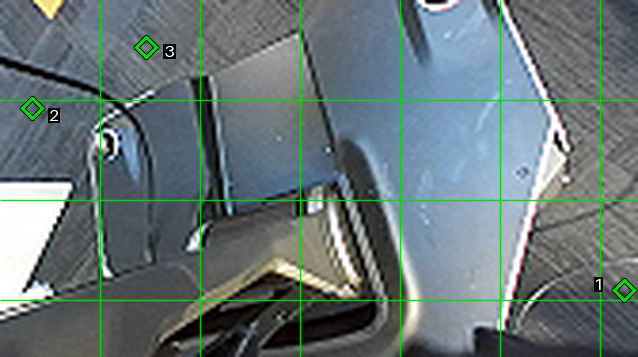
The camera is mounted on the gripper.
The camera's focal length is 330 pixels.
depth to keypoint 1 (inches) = 20.4
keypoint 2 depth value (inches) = 39.0
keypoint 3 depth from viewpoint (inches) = 33.4
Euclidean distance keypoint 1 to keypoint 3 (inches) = 43.4
